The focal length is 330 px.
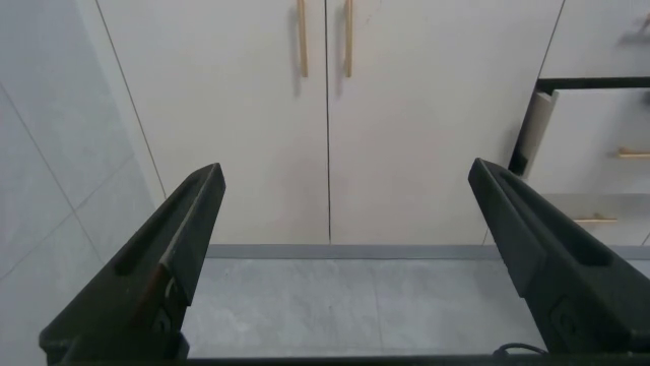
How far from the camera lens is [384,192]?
82.2cm

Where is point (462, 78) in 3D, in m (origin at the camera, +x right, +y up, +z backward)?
(0.274, 0.218, -0.649)

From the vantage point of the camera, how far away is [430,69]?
2.098ft

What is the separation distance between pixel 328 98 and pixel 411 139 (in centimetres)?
20.9

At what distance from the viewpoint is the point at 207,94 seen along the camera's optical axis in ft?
2.236

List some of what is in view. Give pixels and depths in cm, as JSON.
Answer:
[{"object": "cabinet doors", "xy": [321, 112], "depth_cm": 70.0}]

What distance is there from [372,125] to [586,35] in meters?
0.426

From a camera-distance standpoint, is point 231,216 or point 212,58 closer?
point 212,58

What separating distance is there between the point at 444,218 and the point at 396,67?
42.6cm

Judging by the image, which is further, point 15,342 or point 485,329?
point 485,329

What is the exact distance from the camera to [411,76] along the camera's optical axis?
2.131 feet

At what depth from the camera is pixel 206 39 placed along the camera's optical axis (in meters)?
0.616

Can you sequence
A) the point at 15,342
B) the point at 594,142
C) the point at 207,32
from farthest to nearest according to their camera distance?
the point at 594,142 > the point at 207,32 > the point at 15,342

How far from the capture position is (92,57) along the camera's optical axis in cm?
62.6

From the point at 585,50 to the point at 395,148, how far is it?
40.0 centimetres

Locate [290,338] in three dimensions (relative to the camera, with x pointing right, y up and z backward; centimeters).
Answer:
(-8.7, -38.2, -83.5)

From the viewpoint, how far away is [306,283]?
3.166 ft

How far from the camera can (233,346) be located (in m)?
0.820
